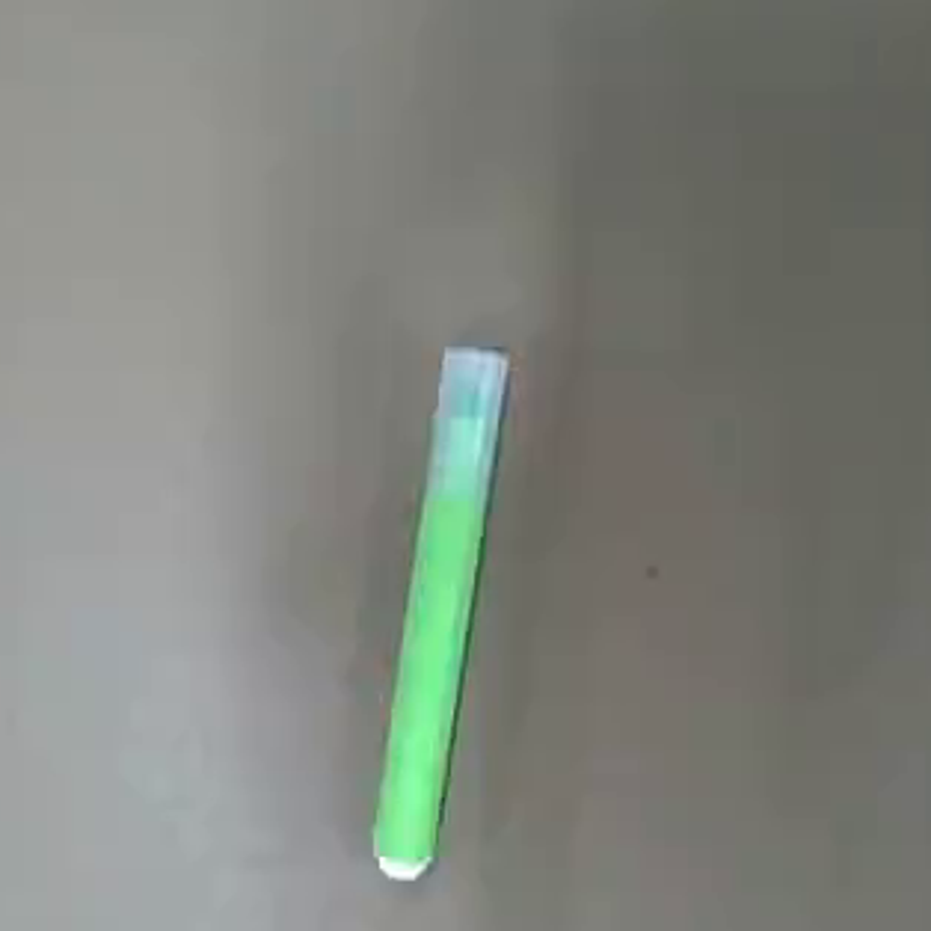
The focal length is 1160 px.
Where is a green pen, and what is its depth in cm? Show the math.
Position in the image: (437, 618)
Opposite edges: (398, 879), (479, 349)
Apparent size = √((479 - 398)² + (879 - 349)²) = 536 px
Physical size ≈ 13.3 cm
Distance from the camera = focal length · physical size / apparent size = 1160 · 13.3 / 536 = 28.8 cm
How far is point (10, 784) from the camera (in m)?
0.299
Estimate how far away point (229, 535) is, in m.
0.284
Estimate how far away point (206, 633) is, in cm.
28.9
